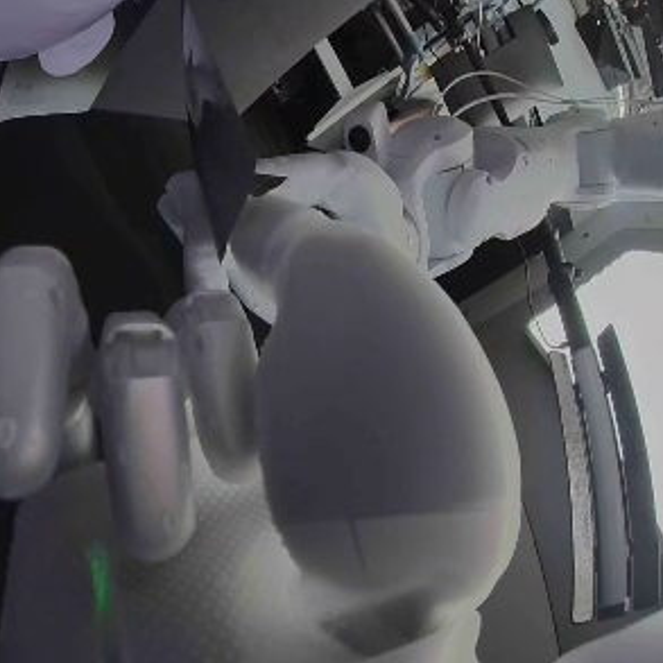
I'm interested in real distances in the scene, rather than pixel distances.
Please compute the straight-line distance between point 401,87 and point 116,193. I get 1.432m.
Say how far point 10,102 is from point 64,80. Looks like 0.062m.
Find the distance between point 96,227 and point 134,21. Roughly 0.509m.
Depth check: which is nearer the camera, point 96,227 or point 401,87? It looks like point 96,227 is nearer.
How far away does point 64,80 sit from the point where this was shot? The depth is 0.179m.
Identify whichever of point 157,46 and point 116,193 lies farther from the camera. I think point 116,193.
